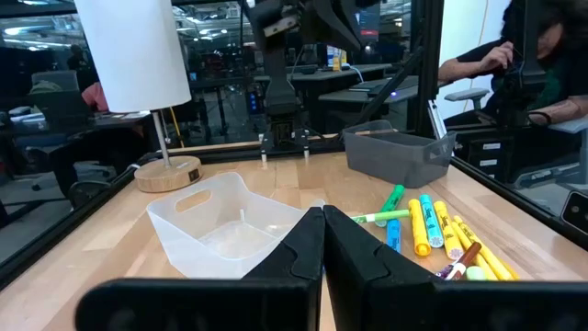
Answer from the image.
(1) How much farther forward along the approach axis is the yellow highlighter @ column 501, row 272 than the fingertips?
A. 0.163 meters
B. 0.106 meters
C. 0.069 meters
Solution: A. 0.163 meters
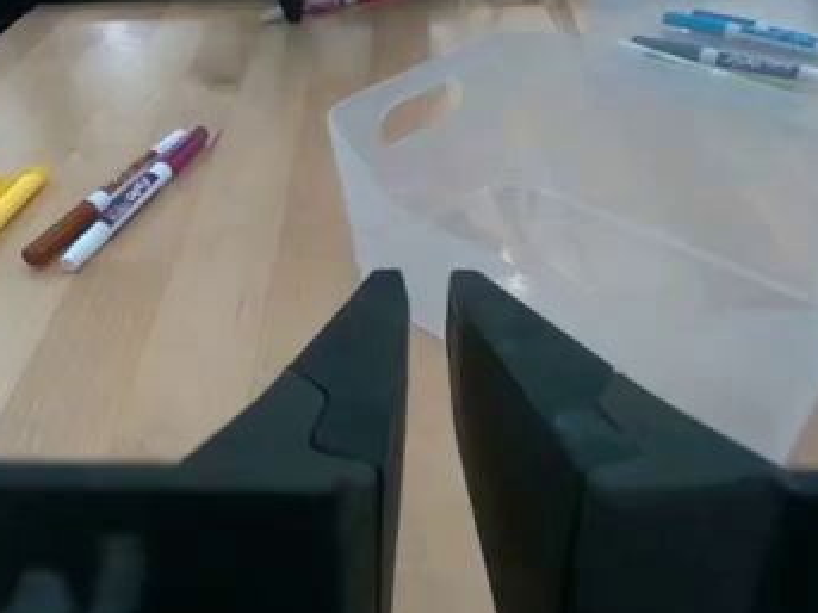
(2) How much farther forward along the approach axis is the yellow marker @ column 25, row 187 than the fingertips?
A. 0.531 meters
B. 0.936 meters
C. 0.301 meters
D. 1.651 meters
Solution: C. 0.301 meters
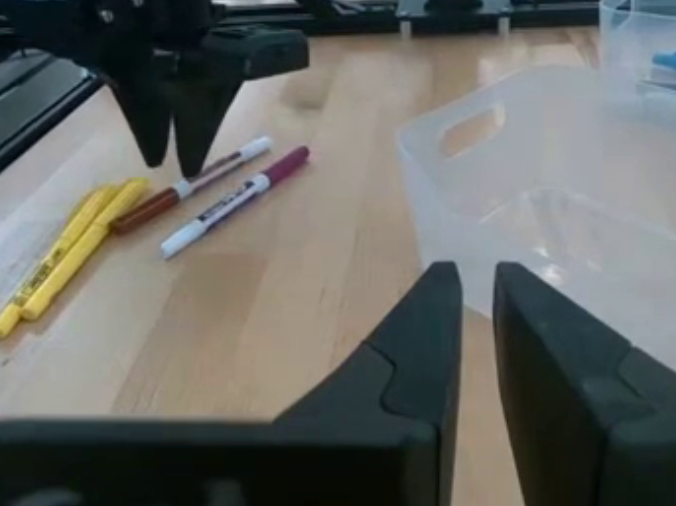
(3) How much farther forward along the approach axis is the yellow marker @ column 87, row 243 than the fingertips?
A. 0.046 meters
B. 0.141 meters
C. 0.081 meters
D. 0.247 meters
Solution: D. 0.247 meters
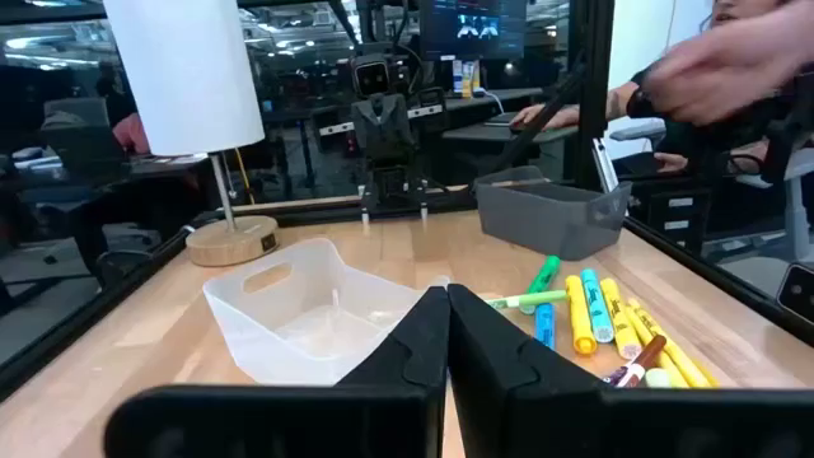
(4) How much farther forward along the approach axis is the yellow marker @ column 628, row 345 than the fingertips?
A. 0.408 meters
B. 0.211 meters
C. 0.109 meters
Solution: B. 0.211 meters
